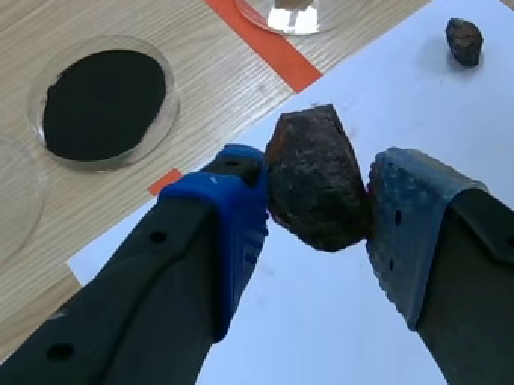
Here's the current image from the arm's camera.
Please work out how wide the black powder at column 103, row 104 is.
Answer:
7.2 cm.
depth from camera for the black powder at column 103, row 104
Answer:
35.7 cm.
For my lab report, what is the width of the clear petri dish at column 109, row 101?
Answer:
8.9 cm.
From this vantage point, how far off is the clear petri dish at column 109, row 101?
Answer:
35.7 cm.
